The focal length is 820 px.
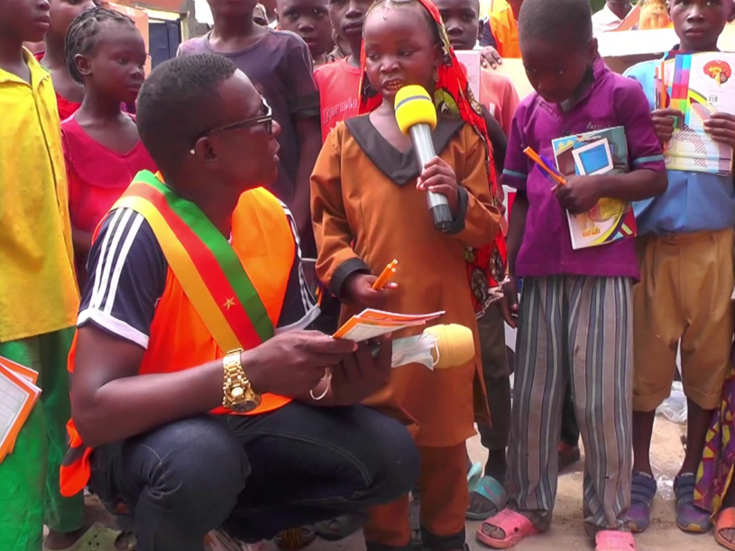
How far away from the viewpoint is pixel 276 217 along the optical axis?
233 cm

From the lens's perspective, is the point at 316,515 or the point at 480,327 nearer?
the point at 316,515

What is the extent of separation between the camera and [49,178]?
103 inches

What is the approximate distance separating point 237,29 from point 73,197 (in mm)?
897

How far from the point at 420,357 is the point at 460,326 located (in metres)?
0.12

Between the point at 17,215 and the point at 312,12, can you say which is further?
the point at 312,12

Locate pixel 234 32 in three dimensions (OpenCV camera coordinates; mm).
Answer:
(-511, -937, 3174)

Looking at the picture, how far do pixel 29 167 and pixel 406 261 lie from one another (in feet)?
3.95

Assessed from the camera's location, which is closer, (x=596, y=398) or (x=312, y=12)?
(x=596, y=398)

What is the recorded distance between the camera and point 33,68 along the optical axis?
2.73 m

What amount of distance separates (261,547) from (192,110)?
1.27 m

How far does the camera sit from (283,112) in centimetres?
308

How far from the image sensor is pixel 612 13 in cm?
659

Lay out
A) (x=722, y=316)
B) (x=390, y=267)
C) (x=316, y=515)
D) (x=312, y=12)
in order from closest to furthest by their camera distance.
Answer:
(x=390, y=267) < (x=316, y=515) < (x=722, y=316) < (x=312, y=12)

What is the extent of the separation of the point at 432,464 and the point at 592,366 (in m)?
0.65

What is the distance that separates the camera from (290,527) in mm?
2376

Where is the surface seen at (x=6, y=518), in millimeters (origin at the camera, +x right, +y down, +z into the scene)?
(-1069, 722, 2480)

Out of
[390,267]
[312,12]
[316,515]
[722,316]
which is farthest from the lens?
[312,12]

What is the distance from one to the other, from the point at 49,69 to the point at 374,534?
228 centimetres

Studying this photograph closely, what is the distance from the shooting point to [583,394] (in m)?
2.75

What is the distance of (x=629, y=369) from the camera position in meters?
2.75

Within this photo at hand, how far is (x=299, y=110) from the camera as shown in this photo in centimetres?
308

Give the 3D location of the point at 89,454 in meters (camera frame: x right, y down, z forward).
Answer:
(-0.71, 0.46, 2.14)
